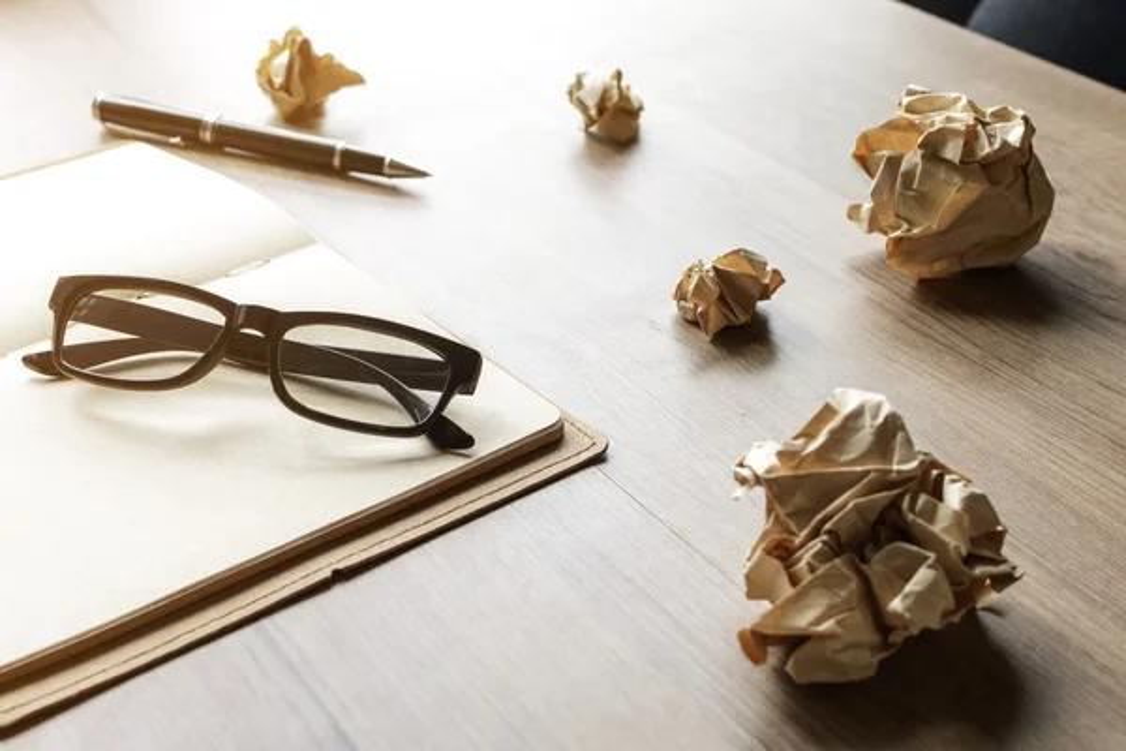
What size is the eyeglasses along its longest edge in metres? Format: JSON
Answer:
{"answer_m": 0.136}
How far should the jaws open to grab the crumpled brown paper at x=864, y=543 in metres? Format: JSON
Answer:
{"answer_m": 0.080}
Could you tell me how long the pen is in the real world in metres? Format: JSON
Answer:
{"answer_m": 0.132}
